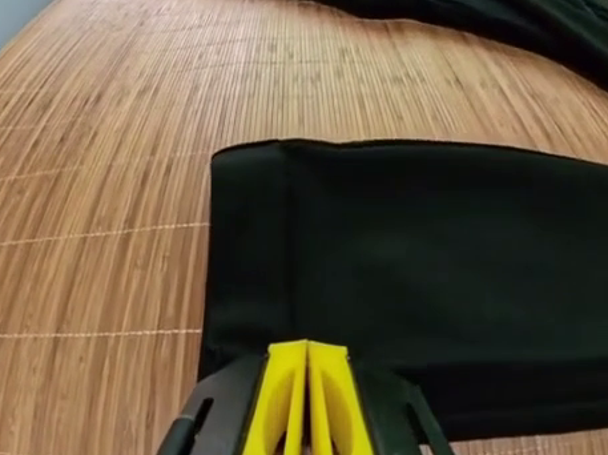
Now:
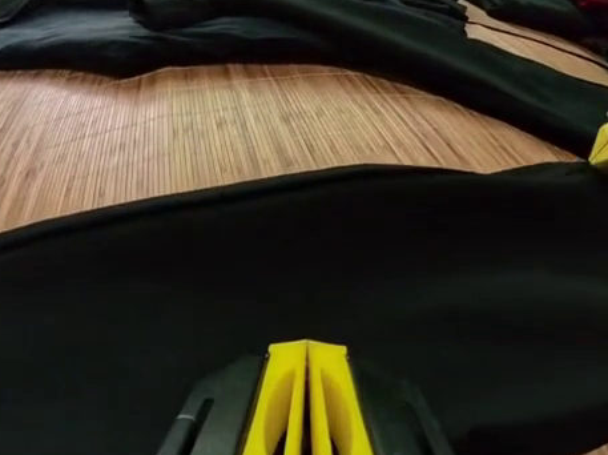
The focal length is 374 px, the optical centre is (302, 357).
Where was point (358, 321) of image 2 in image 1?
out of view
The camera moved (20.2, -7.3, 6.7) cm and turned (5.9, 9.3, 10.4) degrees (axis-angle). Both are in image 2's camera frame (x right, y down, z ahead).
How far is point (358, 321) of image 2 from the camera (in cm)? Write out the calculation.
Match in image 1: out of view, so can't triangulate
Estimated depth: about 24.8 cm
